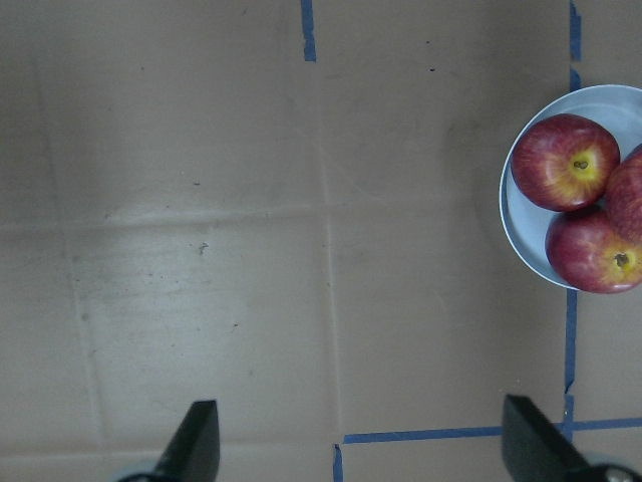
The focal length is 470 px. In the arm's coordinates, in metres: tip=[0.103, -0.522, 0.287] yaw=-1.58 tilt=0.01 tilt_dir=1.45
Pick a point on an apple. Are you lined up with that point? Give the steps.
Apple: at (565, 156)
Spot straight below the gripper: (340, 271)
Gap right in the picture: about 0.172 m
Gap up in the picture: about 0.101 m
Picture right, in the arm's axes = (cos(yaw), sin(yaw)) = (cos(-1.58), sin(-1.58)) = (-0.009, -1.000)
Picture up, in the arm's axes = (-sin(yaw), cos(yaw)) = (1.000, -0.009)
Move = gap right * picture right + gap up * picture up = 0.172 * (-0.009, -1.000) + 0.101 * (1.000, -0.009) = (0.099, -0.173) m
Goal = tip + move = (0.103, -0.522) + (0.099, -0.173) = (0.202, -0.695) m
Length of the move = sqrt(0.099^2 + (-0.173)^2) = 0.199 m
Lined up (within 0.02 m)? 0.199 >= 0.02, so no
